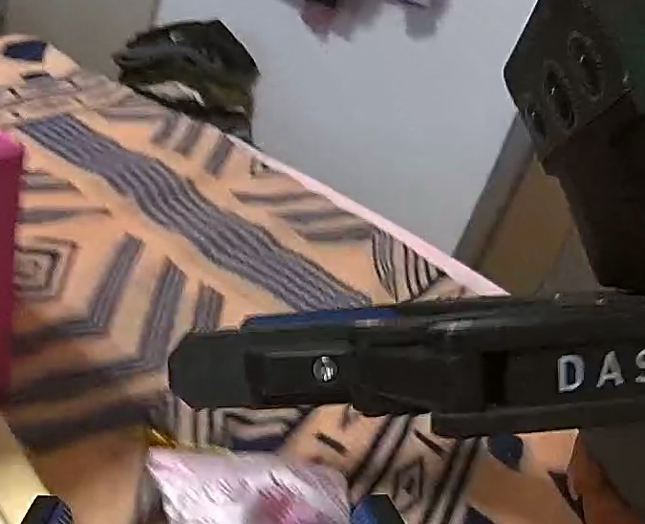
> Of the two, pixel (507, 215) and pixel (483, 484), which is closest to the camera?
Pixel (483, 484).
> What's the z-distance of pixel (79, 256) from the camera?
~0.289 m.
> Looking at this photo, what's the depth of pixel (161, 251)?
~0.318 m.
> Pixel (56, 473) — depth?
~0.183 m.
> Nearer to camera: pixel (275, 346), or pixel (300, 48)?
Pixel (275, 346).
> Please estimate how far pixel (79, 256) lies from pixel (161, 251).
~0.047 m.
